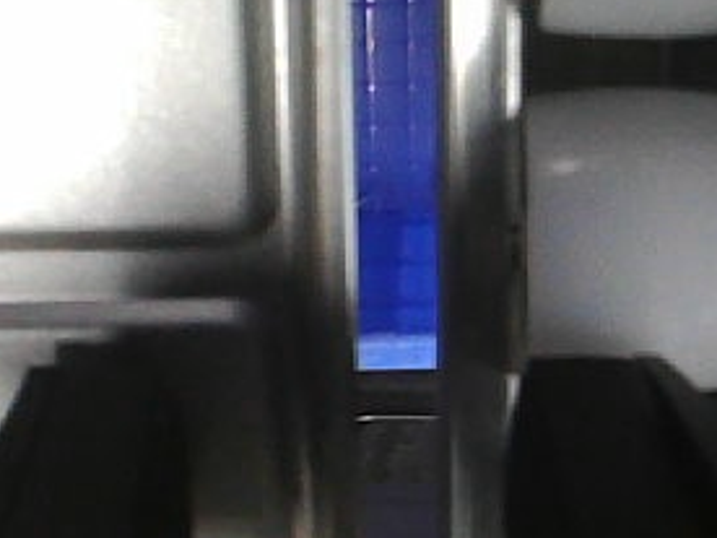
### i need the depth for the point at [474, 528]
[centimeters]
The point at [474, 528] sits about 12 cm away.

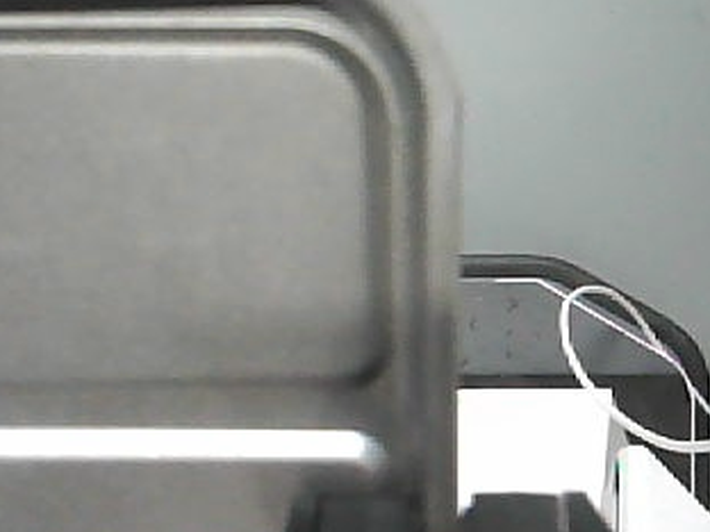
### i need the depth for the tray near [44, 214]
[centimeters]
The tray near [44, 214] sits about 12 cm away.

